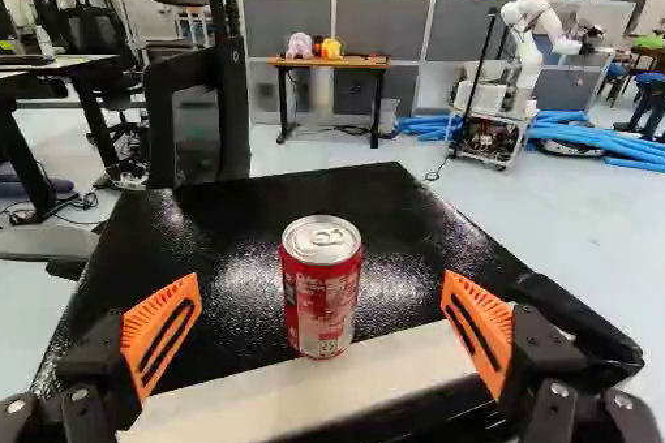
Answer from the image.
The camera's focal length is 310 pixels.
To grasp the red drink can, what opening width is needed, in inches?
2.1 inches
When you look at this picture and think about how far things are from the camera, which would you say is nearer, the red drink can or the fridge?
the red drink can
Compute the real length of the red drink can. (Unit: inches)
4.4 inches
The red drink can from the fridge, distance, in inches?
9.8 inches
